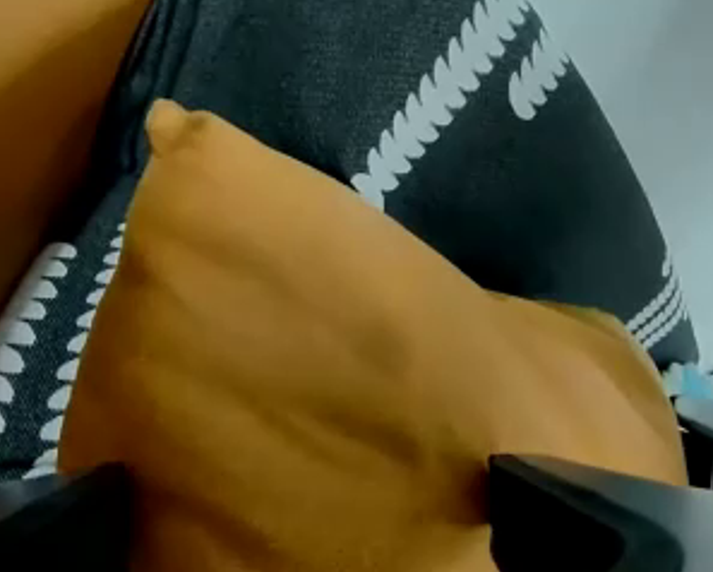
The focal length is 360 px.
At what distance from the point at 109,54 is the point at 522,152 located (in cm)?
33.2

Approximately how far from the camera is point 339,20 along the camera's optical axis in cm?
21.8

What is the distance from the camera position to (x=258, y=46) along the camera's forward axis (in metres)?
0.215

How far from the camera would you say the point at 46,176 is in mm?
150

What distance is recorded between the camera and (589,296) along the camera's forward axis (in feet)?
1.614

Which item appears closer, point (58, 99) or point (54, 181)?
point (58, 99)

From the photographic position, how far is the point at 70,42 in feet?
0.364

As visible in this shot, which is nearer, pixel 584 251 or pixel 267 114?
pixel 267 114

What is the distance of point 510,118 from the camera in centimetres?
29.5

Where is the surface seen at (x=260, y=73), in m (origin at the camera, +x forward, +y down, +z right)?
(0.226, -0.149, -0.064)

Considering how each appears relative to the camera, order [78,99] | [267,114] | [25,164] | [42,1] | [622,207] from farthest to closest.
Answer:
[622,207] > [267,114] > [78,99] > [25,164] > [42,1]

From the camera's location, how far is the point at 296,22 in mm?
212

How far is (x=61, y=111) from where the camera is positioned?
0.133 meters

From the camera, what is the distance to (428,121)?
0.281 metres

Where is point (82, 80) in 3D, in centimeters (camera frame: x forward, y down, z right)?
(13.8, -10.6, -13.5)

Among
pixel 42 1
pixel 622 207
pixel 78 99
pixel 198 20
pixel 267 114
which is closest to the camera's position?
pixel 42 1

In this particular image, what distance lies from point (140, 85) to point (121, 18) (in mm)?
57

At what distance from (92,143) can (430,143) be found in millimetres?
257

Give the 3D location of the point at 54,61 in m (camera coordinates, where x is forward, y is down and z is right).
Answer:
(0.106, -0.095, -0.122)

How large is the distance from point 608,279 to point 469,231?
0.282m

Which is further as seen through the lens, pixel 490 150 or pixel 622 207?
pixel 622 207

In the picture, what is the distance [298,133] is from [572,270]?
384 mm

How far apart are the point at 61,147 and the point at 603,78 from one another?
0.484 m
